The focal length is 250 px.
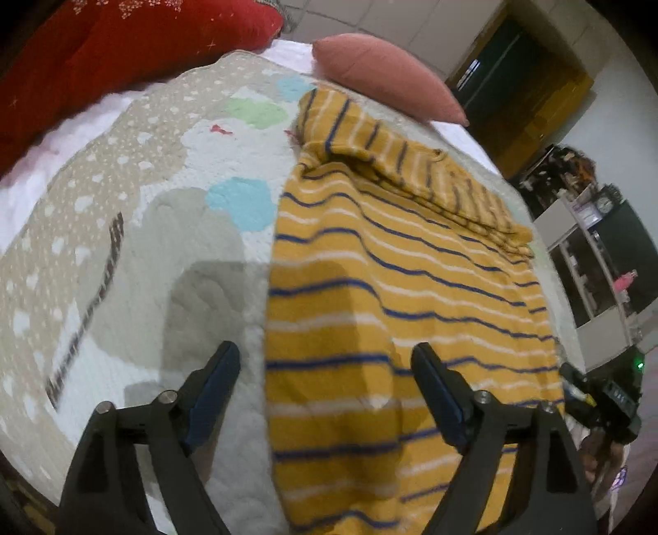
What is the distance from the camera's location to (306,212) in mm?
172

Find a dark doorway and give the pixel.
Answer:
(514, 95)

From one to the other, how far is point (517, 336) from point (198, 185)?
12.70 inches

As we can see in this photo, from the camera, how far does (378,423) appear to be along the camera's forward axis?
0.299ft

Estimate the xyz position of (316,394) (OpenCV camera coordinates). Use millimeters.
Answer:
(-4, 51, 100)

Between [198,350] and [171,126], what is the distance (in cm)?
21.7

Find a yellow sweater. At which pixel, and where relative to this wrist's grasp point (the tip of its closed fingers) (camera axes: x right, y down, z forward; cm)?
(391, 288), offset (4.6, -2.5, 4.1)

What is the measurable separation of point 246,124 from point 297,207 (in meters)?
0.14

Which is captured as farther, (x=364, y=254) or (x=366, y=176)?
(x=366, y=176)

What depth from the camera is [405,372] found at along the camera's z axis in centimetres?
13.6

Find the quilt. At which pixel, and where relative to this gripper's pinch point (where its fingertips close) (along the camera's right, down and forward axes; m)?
(123, 247), offset (-0.117, -0.051, -0.018)

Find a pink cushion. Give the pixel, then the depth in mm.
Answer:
[383, 70], 415 mm

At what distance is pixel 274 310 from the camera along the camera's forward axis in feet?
0.42

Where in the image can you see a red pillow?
(123, 50)

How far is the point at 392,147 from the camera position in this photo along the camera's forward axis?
0.25 m

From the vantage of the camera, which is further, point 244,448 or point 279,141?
point 279,141

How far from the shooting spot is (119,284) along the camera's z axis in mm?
101

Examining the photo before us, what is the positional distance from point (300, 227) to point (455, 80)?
3.05 meters

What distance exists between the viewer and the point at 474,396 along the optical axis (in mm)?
68

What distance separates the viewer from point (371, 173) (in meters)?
0.23

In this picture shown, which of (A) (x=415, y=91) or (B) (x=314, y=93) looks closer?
(B) (x=314, y=93)

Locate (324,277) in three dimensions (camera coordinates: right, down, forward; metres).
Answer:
(-0.001, 0.001, 0.134)
